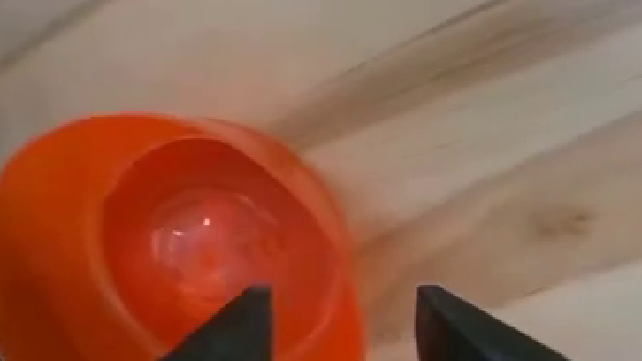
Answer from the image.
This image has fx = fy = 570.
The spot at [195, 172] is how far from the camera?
about 18.2 cm
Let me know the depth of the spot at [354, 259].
about 19.1 cm
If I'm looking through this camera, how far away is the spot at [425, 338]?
about 9.7 cm
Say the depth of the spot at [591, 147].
about 16.8 cm
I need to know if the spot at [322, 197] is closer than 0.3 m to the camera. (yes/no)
yes
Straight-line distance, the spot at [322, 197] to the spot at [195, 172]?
about 4.1 cm
